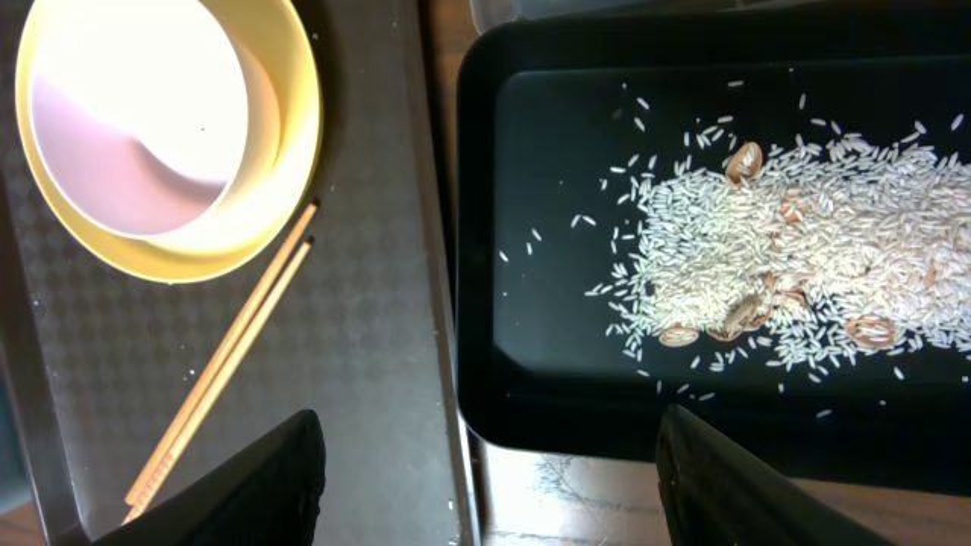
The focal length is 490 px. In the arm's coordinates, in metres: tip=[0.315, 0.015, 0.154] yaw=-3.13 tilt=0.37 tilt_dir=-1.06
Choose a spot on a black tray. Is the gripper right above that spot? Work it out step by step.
Black tray: pixel (554, 395)
Spot straight below the gripper: (540, 306)
Offset right in the picture ~ 0.007 m
Offset up in the picture ~ -0.047 m
Picture right, in the arm's axes = (cos(yaw), sin(yaw)) = (cos(-3.13), sin(-3.13)) = (-1.000, -0.012)
Picture up, in the arm's axes = (-sin(yaw), cos(yaw)) = (0.012, -1.000)
Move = offset right * picture right + offset up * picture up = 0.007 * (-1.000, -0.012) + (-0.047) * (0.012, -1.000) = (-0.008, 0.047) m
Target = tip + move = (0.315, 0.015) + (-0.008, 0.047) = (0.307, 0.062) m
Distance to move = sqrt((-0.008)**2 + 0.047**2) = 0.048 m
Lined up (within 0.02 m)? 0.048 >= 0.02, so no
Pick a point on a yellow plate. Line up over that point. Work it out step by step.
Yellow plate: pixel (261, 21)
Spot straight below the gripper: (540, 306)
Offset right in the picture ~ -0.141 m
Offset up in the picture ~ 0.145 m
Picture right, in the arm's axes = (cos(yaw), sin(yaw)) = (cos(-3.13), sin(-3.13)) = (-1.000, -0.012)
Picture up, in the arm's axes = (-sin(yaw), cos(yaw)) = (0.012, -1.000)
Move = offset right * picture right + offset up * picture up = -0.141 * (-1.000, -0.012) + 0.145 * (0.012, -1.000) = (0.143, -0.143) m
Target = tip + move = (0.315, 0.015) + (0.143, -0.143) = (0.458, -0.128) m
Distance to move = sqrt(0.143**2 + (-0.143)**2) = 0.202 m
Lined up already (within 0.02 m)? 0.202 >= 0.02, so no
